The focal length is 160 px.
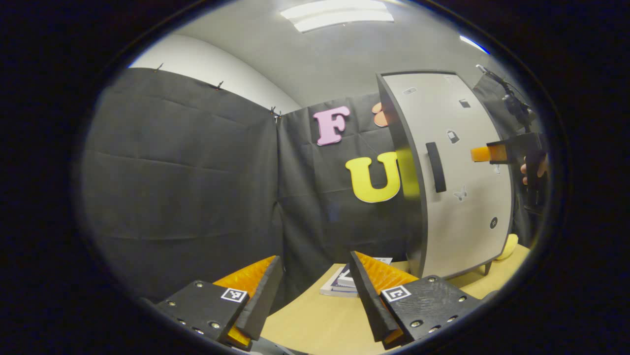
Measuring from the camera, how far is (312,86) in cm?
217.7

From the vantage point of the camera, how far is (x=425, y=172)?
0.37m

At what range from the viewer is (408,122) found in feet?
1.32

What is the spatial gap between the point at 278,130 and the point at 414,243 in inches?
51.92

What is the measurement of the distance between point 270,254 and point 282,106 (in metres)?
2.12

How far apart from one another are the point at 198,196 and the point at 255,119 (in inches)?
32.00

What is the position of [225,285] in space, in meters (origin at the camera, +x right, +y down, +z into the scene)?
(-0.063, 0.086, 0.073)

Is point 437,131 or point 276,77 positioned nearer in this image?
point 437,131

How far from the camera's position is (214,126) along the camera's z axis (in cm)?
75.3

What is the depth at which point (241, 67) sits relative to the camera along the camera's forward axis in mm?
1332

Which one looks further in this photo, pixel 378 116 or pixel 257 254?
pixel 378 116

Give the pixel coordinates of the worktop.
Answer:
[315,325]

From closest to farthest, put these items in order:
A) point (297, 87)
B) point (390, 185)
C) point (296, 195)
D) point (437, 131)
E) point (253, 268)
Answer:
point (253, 268) → point (437, 131) → point (390, 185) → point (296, 195) → point (297, 87)

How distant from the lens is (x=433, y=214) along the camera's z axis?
13.64 inches

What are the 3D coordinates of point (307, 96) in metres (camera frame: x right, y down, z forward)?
(-0.111, -1.680, 2.493)

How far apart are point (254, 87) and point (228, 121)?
1.07 metres

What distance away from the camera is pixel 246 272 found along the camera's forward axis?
99mm

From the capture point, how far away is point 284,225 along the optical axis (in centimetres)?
108.9
